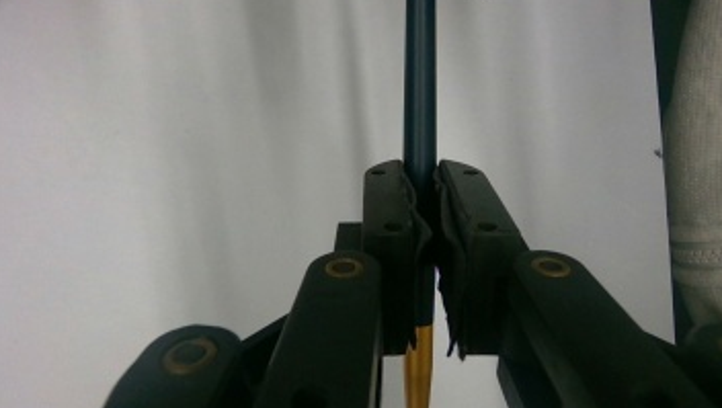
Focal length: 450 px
- Estimate the camera's range to the slim dark blue pencil at x=419, y=74. [centimeters] Format: JSON
- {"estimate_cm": 9.3}
- Could you work out the distance between the point at x=417, y=162 and the slim dark blue pencil at x=419, y=74 (centimeters)? Format: JSON
- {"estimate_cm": 1.8}
- Can you estimate how far the point at x=712, y=208 is from the point at x=183, y=62 (centimeters)? Format: JSON
- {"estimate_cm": 23.0}
